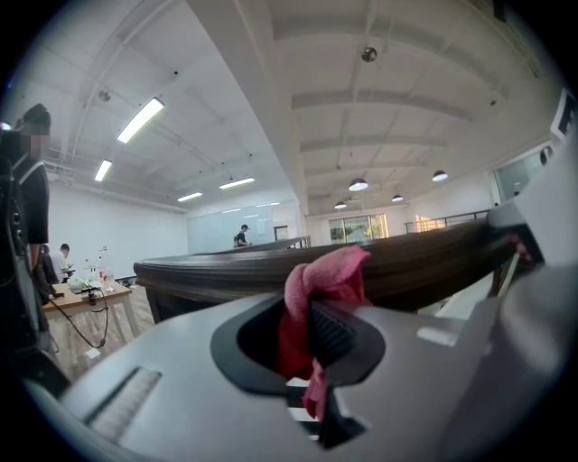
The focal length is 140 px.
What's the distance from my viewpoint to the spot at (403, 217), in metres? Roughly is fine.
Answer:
Approx. 5.8 m.
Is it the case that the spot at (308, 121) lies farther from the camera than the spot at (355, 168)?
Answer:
No.
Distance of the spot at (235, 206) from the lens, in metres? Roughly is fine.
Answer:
Approx. 5.1 m.
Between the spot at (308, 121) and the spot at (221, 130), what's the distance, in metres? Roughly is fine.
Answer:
Approx. 2.1 m.
